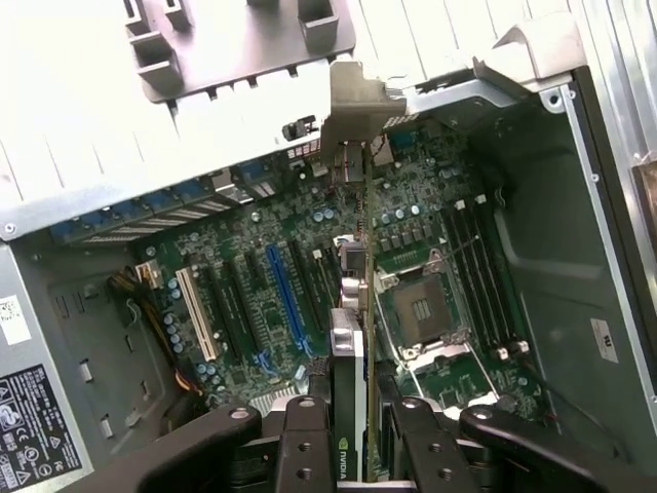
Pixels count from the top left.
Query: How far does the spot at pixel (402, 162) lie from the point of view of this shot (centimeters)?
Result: 37.6 centimeters
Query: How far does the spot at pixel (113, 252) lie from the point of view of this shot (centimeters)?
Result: 33.6 centimeters
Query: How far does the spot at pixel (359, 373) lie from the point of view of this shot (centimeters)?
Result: 13.3 centimeters
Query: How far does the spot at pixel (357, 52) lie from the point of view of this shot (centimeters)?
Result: 39.0 centimeters
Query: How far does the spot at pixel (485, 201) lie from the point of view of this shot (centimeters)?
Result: 36.4 centimeters
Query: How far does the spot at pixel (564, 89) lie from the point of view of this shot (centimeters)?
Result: 23.0 centimeters
